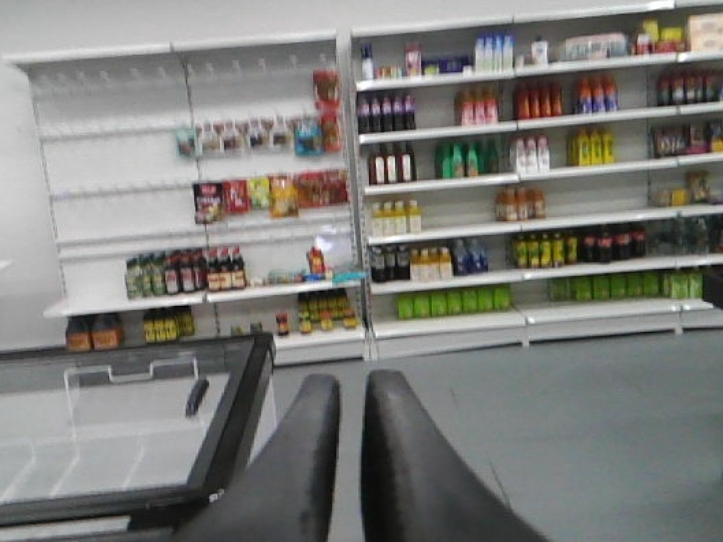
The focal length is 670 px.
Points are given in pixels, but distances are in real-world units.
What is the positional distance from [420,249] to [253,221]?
1061mm

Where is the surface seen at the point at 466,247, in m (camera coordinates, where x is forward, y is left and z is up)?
(4.082, -0.636, 0.141)

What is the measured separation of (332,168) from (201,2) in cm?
128.6

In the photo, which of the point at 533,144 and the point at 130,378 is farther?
the point at 533,144

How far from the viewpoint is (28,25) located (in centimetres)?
408.4

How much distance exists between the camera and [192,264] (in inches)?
160.55

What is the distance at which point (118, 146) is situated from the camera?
4161mm

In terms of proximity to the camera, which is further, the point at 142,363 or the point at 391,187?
the point at 391,187

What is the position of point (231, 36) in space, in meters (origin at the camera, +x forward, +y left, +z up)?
(4.115, 0.798, 1.447)

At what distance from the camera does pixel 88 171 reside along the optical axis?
4189 millimetres

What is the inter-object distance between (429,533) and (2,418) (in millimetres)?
1593

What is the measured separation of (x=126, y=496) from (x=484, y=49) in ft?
11.139

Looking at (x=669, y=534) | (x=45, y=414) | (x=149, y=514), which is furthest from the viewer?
(x=669, y=534)

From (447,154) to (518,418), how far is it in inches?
64.39

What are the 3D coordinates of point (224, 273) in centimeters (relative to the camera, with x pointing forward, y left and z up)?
(400.9, 81.3, -1.6)

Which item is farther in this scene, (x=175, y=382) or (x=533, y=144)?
(x=533, y=144)

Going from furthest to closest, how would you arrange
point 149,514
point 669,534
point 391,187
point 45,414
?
point 391,187 > point 669,534 > point 45,414 > point 149,514

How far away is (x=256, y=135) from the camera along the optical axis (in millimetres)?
4144

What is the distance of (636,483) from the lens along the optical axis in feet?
8.187

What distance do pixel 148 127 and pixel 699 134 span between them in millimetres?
3364

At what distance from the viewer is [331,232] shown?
4.281 m

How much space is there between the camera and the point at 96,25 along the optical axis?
13.438ft

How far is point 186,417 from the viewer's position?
4.343 ft
